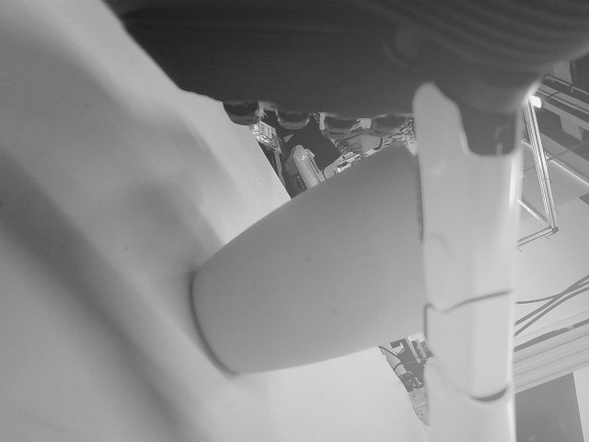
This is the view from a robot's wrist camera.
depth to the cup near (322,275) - 0.14 meters
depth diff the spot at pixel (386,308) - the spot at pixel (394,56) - 0.06 meters
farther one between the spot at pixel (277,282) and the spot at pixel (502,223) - the spot at pixel (277,282)
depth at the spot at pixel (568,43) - 0.06 meters
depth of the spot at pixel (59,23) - 0.18 meters
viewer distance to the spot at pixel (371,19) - 0.07 meters
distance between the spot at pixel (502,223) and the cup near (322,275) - 0.07 meters
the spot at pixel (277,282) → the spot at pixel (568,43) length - 0.11 meters
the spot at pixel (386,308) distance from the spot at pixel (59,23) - 0.18 meters
